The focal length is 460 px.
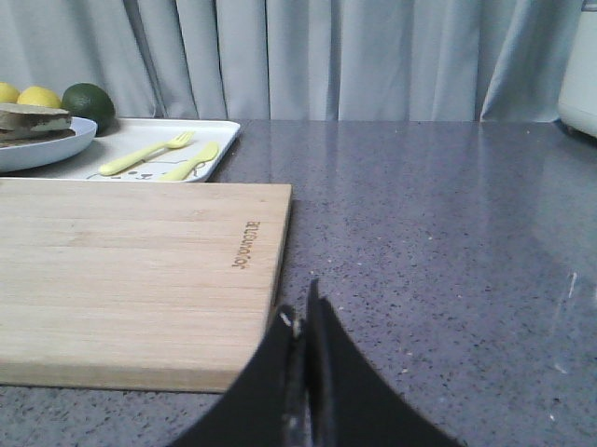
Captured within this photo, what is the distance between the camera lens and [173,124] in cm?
68.2

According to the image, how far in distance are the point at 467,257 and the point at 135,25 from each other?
0.624m

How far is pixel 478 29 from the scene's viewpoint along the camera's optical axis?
681 mm

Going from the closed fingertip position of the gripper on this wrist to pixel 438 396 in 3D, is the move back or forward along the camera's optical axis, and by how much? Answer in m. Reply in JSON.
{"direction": "forward", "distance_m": 0.100}

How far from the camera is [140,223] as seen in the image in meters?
0.350

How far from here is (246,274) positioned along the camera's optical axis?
282mm

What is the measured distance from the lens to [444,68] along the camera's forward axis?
0.700 meters

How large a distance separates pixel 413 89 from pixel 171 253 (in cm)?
55.4

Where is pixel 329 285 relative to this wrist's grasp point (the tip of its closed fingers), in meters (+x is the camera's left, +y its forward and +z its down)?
(-0.019, 0.185, 0.016)

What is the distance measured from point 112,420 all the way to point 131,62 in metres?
0.646

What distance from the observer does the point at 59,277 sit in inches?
11.01

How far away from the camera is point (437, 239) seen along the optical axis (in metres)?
0.364

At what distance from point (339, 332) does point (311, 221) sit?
0.987ft

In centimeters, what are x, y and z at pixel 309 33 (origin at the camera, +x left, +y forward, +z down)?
(-2.1, 72.3, -28.2)

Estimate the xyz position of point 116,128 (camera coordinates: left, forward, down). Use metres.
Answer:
(0.264, 0.678, -0.124)

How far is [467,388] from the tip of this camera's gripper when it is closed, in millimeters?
141

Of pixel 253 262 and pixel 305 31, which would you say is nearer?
pixel 253 262

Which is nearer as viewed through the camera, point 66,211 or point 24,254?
point 24,254

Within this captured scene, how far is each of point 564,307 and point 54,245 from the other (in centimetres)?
33.3

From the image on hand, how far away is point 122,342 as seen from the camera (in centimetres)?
22.6

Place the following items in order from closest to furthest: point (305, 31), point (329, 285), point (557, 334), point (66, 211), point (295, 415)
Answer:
point (295, 415)
point (557, 334)
point (329, 285)
point (66, 211)
point (305, 31)

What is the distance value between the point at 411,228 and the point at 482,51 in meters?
0.455

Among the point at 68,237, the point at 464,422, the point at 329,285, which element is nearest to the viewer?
the point at 464,422

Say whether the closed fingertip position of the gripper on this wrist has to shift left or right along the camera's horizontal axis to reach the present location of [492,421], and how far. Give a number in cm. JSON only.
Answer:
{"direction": "right", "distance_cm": 8.4}

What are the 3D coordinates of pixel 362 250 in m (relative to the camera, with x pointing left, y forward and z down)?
(-0.050, 0.345, 0.029)

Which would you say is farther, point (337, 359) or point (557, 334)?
point (557, 334)

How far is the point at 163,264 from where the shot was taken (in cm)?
29.3
